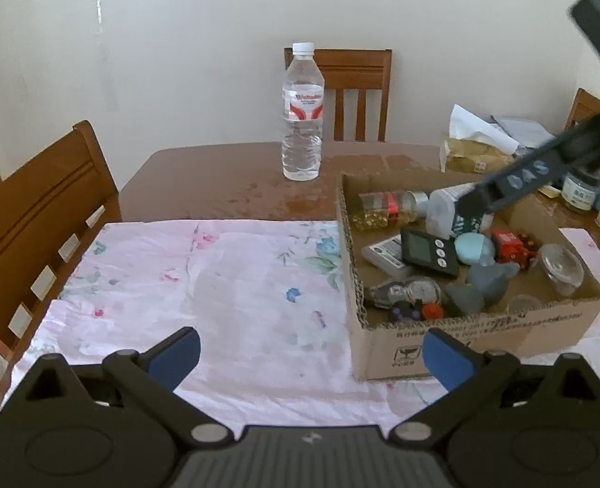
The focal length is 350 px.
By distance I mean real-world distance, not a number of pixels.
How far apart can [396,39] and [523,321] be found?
1199mm

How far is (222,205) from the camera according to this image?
1.678 feet

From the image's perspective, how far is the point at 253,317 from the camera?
0.34 meters

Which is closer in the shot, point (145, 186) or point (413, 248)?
point (413, 248)

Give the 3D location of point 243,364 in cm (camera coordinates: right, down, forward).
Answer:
(-5.0, 10.6, 29.3)

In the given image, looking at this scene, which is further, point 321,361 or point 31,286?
point 31,286

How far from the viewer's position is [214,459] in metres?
0.05

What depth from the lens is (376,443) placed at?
0.180ft

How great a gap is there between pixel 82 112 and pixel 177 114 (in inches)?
18.60

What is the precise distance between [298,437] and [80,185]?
23.88 inches

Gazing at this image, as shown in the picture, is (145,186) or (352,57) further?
(352,57)

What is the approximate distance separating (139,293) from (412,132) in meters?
1.26

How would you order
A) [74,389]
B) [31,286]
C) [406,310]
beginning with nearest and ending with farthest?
[74,389]
[406,310]
[31,286]

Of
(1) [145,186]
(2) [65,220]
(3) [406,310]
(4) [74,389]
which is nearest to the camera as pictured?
(4) [74,389]

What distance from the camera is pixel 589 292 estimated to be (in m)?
0.26

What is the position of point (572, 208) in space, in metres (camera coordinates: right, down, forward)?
(0.494, -0.066, 0.486)

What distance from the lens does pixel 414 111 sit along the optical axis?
126.1 cm

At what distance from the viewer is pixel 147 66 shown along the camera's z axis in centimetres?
114.1

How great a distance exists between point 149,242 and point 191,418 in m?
0.41

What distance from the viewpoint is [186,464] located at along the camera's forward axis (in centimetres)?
4.9

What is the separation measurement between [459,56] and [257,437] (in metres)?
1.45

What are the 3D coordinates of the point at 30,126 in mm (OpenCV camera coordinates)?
(-1325, -574, 1241)

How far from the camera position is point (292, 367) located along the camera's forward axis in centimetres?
29.2
